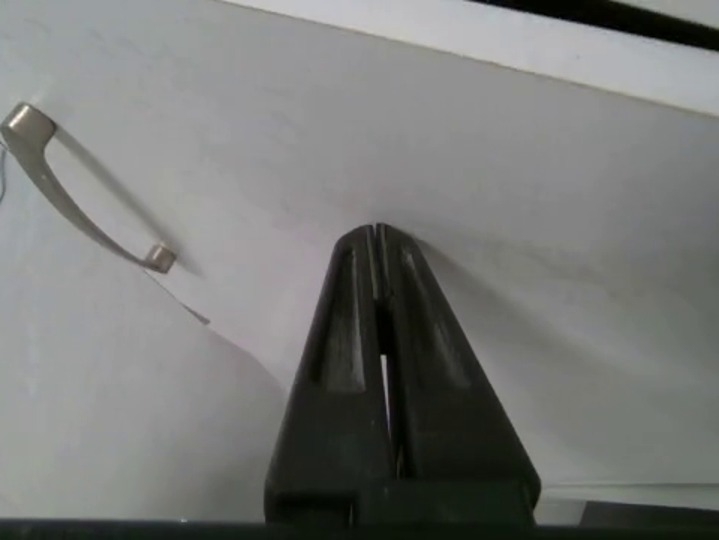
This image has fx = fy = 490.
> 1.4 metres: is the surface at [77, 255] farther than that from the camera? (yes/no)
no
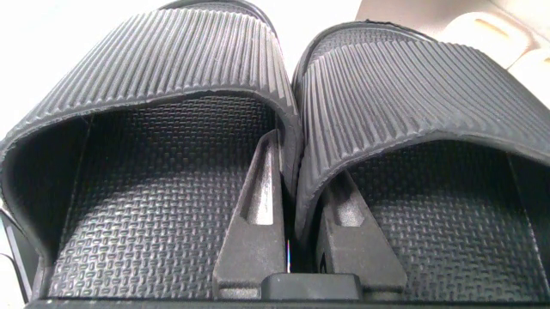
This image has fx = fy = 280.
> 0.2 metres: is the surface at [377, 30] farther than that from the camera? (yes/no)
no
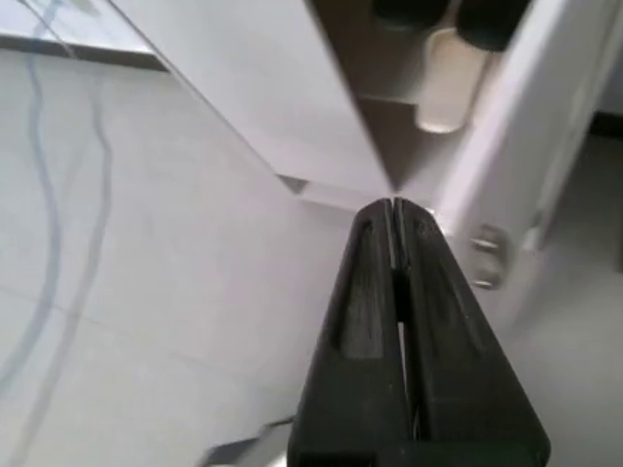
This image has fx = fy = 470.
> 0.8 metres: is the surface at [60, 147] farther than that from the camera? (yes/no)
yes
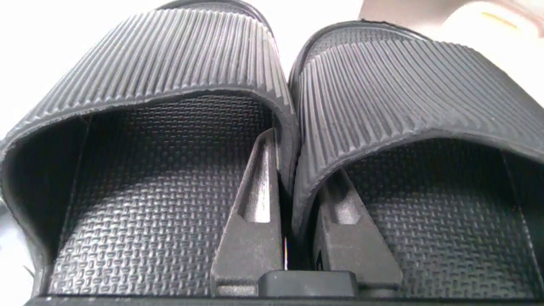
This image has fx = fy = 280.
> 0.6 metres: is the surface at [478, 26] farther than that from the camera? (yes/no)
no
